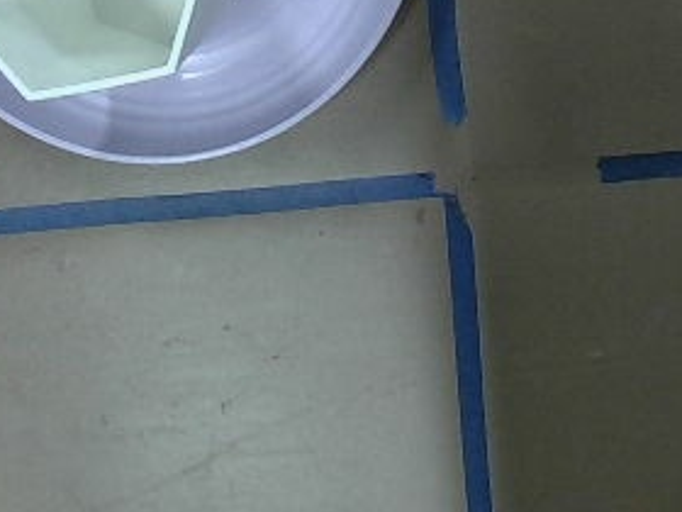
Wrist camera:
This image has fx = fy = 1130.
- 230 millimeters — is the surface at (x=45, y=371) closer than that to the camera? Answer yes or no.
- no
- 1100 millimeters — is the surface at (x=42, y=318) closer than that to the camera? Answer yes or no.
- yes
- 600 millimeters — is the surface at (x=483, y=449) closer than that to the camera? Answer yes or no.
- yes
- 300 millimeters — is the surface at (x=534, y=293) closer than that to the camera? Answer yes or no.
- no
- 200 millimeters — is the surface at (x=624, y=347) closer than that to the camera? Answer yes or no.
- no
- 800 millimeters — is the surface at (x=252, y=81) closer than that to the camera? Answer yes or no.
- yes
